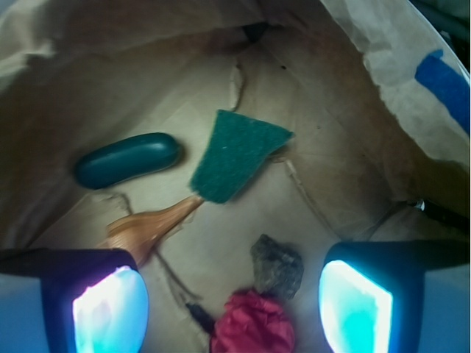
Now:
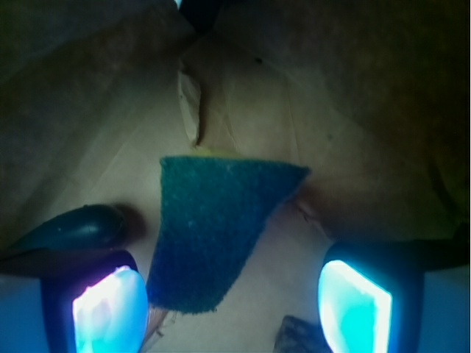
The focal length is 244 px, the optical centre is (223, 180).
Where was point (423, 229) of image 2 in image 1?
[367, 201]
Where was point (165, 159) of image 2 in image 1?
[219, 110]
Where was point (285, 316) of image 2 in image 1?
[262, 234]
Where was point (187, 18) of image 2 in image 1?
[245, 31]
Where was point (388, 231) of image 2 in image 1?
[342, 196]
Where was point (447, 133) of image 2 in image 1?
[395, 139]
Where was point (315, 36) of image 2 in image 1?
[322, 60]
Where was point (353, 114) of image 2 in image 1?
[337, 115]
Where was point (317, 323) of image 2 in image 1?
[282, 243]
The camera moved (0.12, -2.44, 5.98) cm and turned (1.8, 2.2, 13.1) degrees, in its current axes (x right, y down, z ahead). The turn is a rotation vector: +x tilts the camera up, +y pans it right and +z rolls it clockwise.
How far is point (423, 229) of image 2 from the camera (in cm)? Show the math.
Match in image 1: (367, 201)
Lens distortion: too large to triangulate
Depth ≈ 10.3 cm
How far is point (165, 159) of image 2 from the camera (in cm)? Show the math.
Match in image 1: (219, 110)
Lens distortion: small
With the camera's turn undone = (219, 110) rotated by (-1.8, -2.2, -13.1) degrees = (195, 122)
Disparity in y = 122 - 159 = -37 px
Pixels from centre = 122 - 180 = -58 px
Depth = (focal length * move down - pixels from centre * move ahead) / disparity = (244 * (-2.44) - (-58) * 5.98) / (-37) = (-595.36 - (-346.84)) / (-37) = -248.52 / (-37) = 6.7 cm
